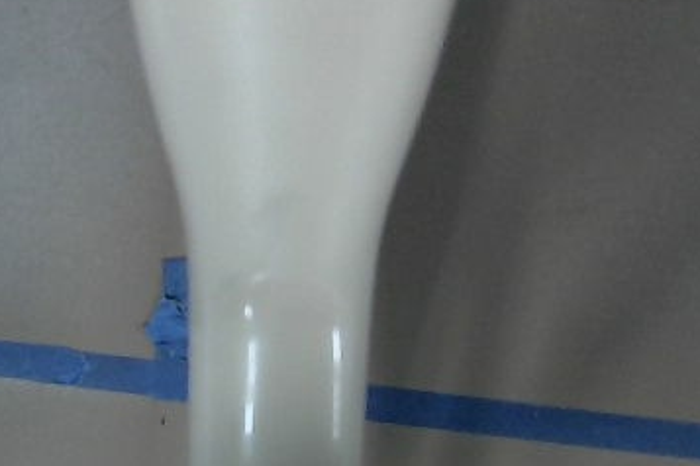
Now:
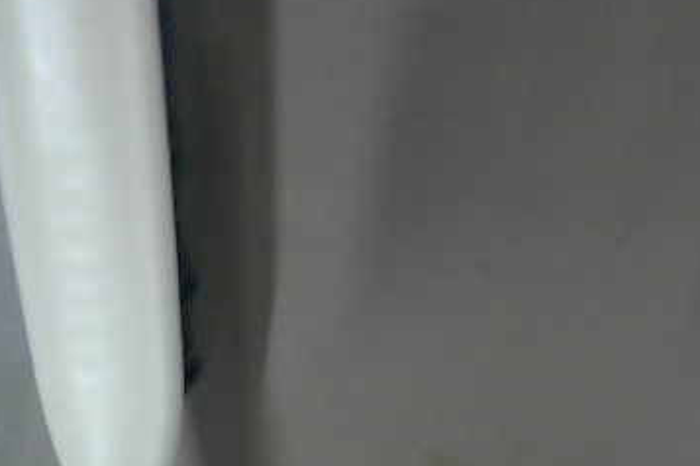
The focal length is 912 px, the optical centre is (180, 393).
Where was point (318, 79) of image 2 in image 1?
out of view
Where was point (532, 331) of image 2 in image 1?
out of view
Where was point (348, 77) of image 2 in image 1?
out of view
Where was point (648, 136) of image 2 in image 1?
out of view
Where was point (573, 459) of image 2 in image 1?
out of view
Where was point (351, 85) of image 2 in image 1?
out of view
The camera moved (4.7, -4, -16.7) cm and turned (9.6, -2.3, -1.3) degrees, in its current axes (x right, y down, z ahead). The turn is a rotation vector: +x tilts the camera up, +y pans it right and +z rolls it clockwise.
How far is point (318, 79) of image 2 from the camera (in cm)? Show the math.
Match in image 1: out of view, so can't triangulate
Estimated depth ≈ 26.5 cm
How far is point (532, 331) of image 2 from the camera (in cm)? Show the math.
Match in image 1: out of view, so can't triangulate
Estimated depth ≈ 29.5 cm
